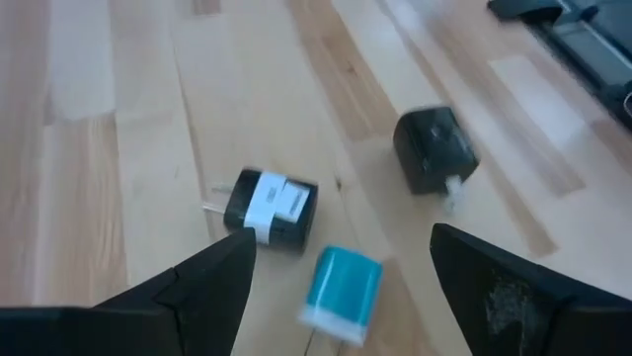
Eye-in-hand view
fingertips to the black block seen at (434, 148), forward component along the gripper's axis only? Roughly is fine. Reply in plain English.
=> Measured along the approach axis, the fingertips are short of the black block seen at (434, 148) by 0.07 metres.
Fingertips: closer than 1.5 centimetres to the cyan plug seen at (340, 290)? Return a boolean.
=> False
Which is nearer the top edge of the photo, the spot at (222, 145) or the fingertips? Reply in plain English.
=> The spot at (222, 145) is nearer the top of the photo than the fingertips.
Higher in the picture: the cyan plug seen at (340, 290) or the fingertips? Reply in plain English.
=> In the picture, the fingertips appear higher than the cyan plug seen at (340, 290).
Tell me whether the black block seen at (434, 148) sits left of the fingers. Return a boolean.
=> False
